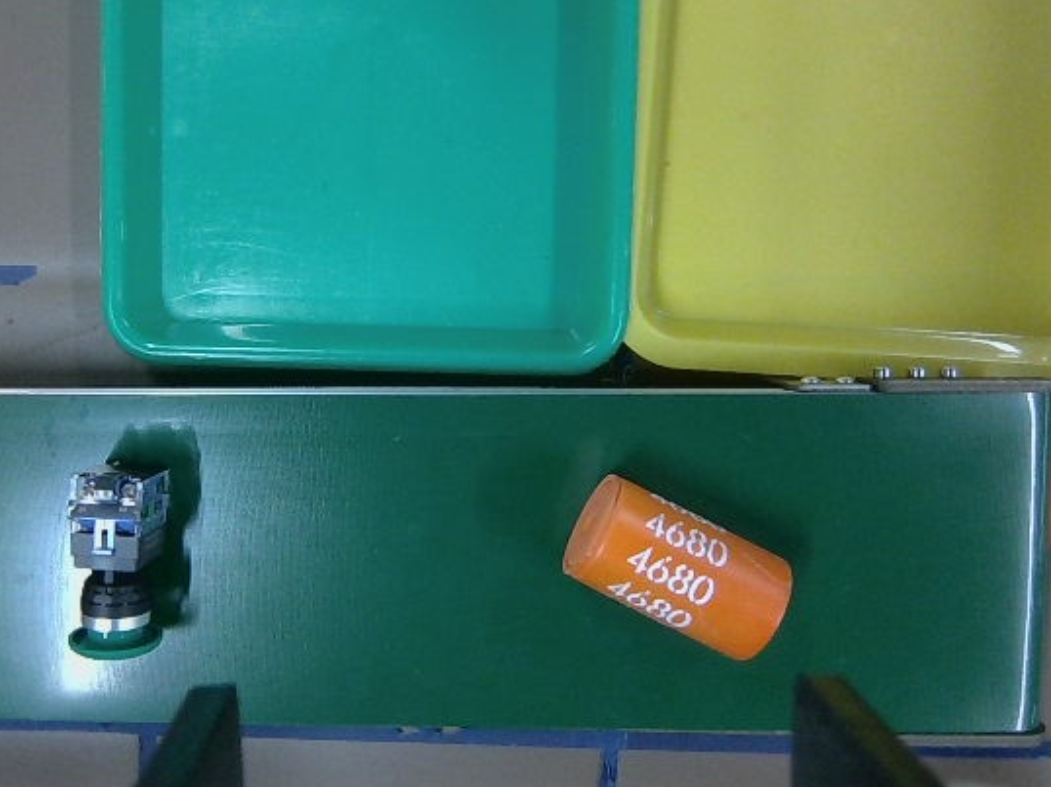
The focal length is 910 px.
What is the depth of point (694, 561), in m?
0.364
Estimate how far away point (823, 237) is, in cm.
44.6
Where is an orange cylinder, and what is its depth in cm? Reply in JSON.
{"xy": [680, 569], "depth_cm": 36.4}
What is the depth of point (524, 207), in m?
0.446
